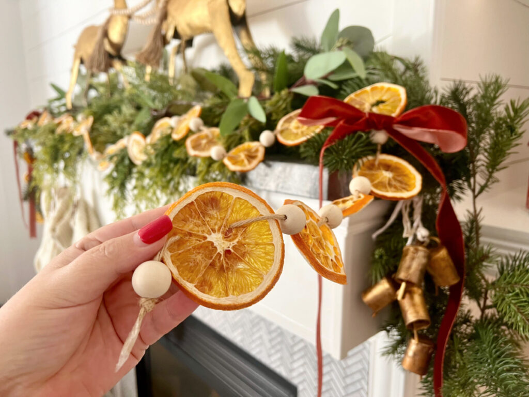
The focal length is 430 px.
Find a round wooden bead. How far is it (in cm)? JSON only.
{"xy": [151, 279], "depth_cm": 22.0}
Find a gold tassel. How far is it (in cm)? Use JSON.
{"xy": [154, 44], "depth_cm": 71.8}
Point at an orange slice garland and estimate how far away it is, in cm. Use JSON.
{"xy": [222, 246], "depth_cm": 25.3}
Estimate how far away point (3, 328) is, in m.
0.279
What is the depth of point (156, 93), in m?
0.678
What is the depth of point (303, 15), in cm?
59.2
